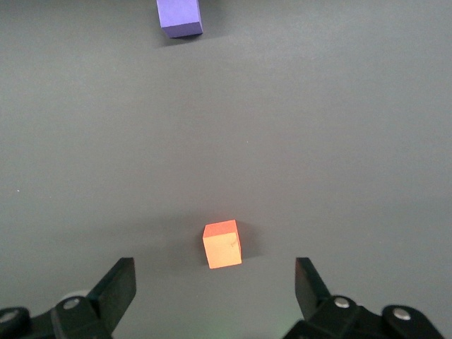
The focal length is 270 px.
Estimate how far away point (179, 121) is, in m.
0.509
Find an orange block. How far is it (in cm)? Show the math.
Location: (220, 236)
Opposite edges: (218, 223), (226, 265)
Span in the image = sqrt((226 - 218)^2 + (265 - 223)^2) = 43 px
Actual span ≈ 8.0 cm
Distance from the camera = focal length * actual span / span in the image = 270 * 8.0 / 43 = 50.2 cm
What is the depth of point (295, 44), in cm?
48.3
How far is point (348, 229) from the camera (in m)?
0.548
